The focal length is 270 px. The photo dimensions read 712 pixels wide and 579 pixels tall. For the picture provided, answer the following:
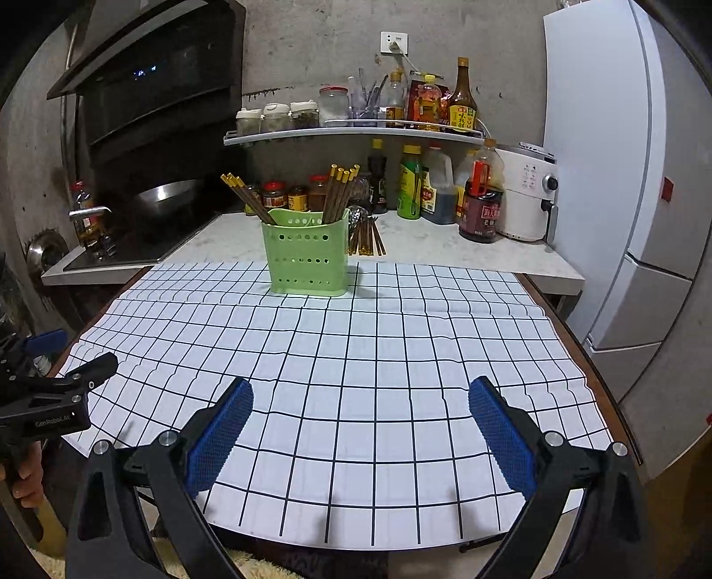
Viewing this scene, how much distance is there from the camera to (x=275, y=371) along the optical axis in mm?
332

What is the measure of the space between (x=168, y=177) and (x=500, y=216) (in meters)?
1.23

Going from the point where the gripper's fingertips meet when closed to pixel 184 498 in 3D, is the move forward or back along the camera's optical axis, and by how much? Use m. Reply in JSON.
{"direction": "back", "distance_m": 0.087}

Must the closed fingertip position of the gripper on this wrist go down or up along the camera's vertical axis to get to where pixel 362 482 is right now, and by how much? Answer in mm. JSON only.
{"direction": "down", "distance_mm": 132}

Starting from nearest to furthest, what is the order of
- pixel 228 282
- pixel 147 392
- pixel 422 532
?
pixel 422 532 < pixel 147 392 < pixel 228 282

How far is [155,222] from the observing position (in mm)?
680

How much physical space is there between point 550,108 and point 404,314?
0.93 m

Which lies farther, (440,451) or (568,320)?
(568,320)

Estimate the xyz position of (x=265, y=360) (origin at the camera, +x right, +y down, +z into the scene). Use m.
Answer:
(-0.125, 0.076, 0.346)

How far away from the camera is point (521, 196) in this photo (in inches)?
25.88

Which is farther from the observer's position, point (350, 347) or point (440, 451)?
point (350, 347)

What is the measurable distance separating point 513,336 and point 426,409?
211 millimetres

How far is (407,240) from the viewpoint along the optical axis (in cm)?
70.3

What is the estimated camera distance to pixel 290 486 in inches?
8.36

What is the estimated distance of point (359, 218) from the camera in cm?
79.2

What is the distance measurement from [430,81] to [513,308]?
67.6cm

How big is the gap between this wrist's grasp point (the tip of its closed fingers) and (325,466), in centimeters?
16.3

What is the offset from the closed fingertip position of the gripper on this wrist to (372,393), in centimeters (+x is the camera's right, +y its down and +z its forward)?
(1.3, 6.8, 17.9)

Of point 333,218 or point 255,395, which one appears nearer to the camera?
point 255,395

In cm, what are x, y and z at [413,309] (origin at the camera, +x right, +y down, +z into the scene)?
(8.7, 0.9, 44.3)

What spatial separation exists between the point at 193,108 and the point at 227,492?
1.10 m

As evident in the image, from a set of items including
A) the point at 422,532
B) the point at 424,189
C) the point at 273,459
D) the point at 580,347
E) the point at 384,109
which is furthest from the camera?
the point at 424,189

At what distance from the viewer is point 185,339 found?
0.37m

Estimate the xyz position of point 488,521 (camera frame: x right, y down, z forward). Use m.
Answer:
(0.120, 0.202, 0.173)

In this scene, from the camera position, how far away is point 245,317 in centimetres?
42.1

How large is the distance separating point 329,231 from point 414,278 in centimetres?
20.8

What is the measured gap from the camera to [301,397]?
0.987ft
